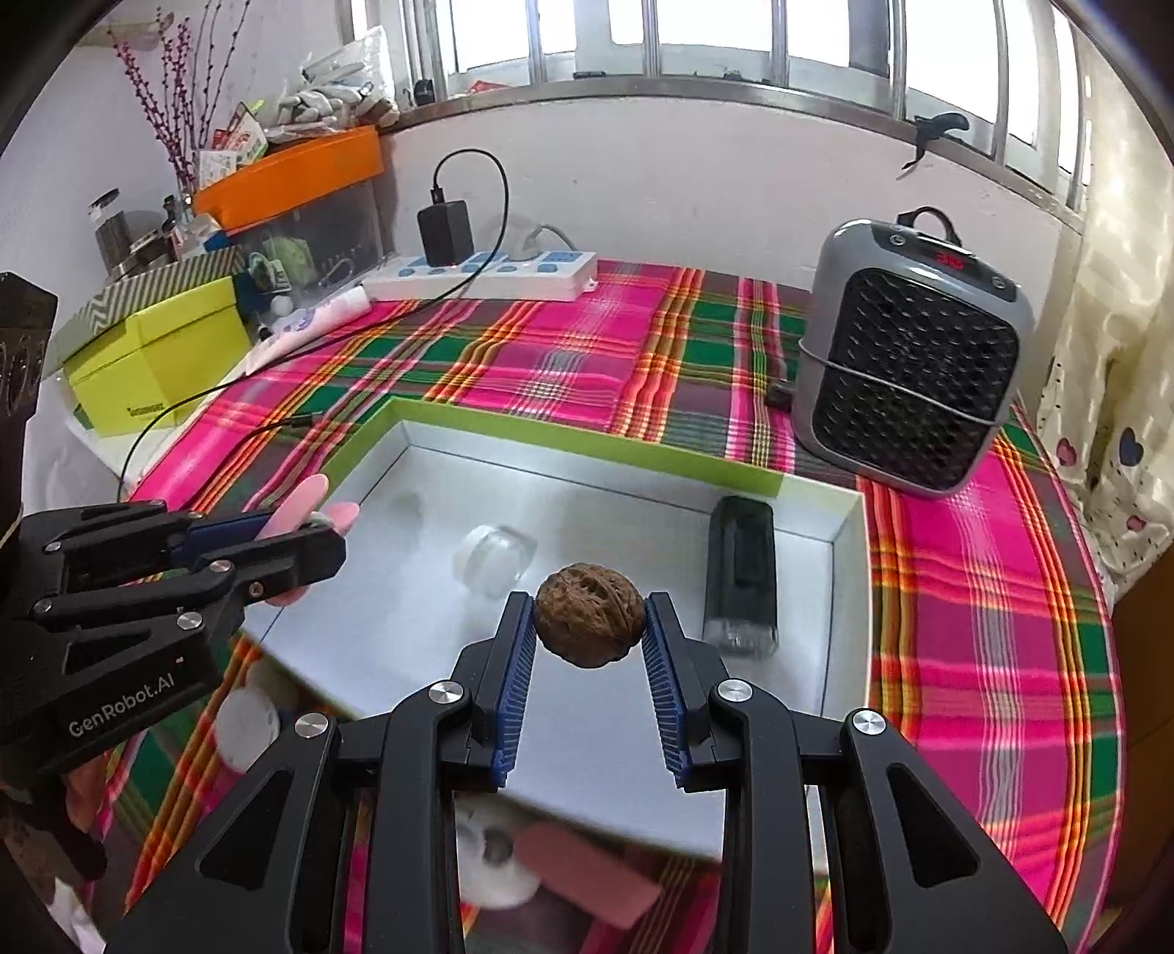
**Question:** Suppose a camera move to centre the grey fan heater is too large. Which side of centre will the grey fan heater end up on, left or right?
**Answer:** left

**Question:** Taking the top-left corner as the origin, which would have the minimum y pixel coordinate, the grey fan heater or the brown wrinkled walnut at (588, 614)?
**Answer:** the grey fan heater

**Question:** Suppose a depth-based mist overlay is applied to the picture. Which of the grey fan heater or the brown wrinkled walnut would be hidden less by the mist?
**Answer:** the brown wrinkled walnut

**Question:** If I poke the left side of the grey fan heater, as seen in the image, does it move closer to the brown wrinkled walnut?
**Answer:** no

**Question:** Were the two exactly the same model, which would appear tinier in this gripper's view, the brown wrinkled walnut or the grey fan heater?
**Answer:** the grey fan heater

